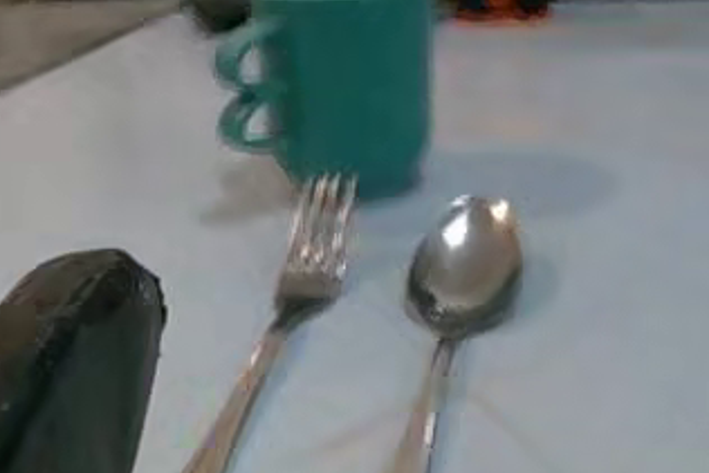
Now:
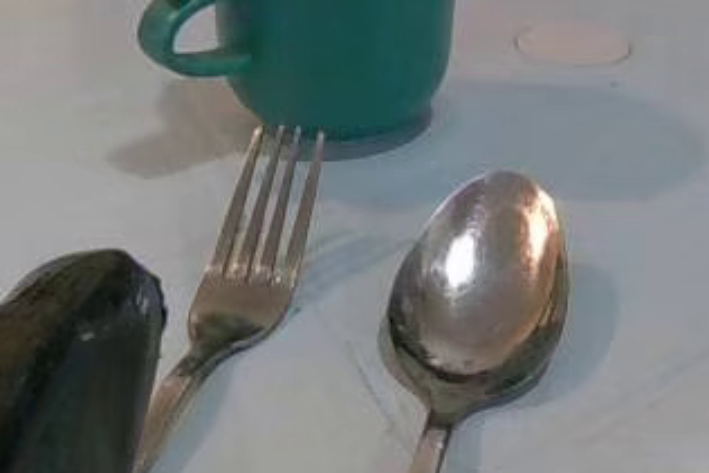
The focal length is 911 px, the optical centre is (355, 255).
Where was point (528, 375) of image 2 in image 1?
[502, 313]
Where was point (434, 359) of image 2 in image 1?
[439, 307]
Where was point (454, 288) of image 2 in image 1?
[448, 263]
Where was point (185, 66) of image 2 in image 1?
[251, 148]
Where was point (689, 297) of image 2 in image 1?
[606, 269]
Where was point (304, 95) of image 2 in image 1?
[331, 164]
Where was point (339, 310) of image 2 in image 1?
[373, 292]
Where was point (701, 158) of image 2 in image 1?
[615, 191]
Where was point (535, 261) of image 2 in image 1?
[499, 243]
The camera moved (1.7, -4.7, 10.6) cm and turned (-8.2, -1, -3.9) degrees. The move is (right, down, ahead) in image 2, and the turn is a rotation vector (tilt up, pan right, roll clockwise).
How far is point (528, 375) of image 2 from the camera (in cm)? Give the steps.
Match in image 1: (502, 313)
Lens distortion: small
Corrected for the turn = (502, 313) rotated by (8.2, 1, 3.9) degrees = (519, 193)
Disparity in y = 193 − 375 = -182 px
Pixels from centre = 193 − 255 = -62 px
Depth = (focal length × move down − pixels from centre × move ahead) ÷ disparity = (911 × (-4.7) − (-62) × 10.6) ÷ (-182) = (-4281.7 − (-657.2)) ÷ (-182) = -3624.5 ÷ (-182) = 19.9 cm
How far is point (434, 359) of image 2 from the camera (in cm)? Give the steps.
Match in image 1: (439, 307)
Lens distortion: small
Corrected for the turn = (439, 307) rotated by (8.2, 1, 3.9) degrees = (456, 183)
Disparity in y = 183 − 359 = -176 px
Pixels from centre = 183 − 255 = -72 px
Depth = (focal length × move down − pixels from centre × move ahead) ÷ disparity = (911 × (-4.7) − (-72) × 10.6) ÷ (-176) = (-4281.7 − (-763.2)) ÷ (-176) = -3518.5 ÷ (-176) = 20.0 cm
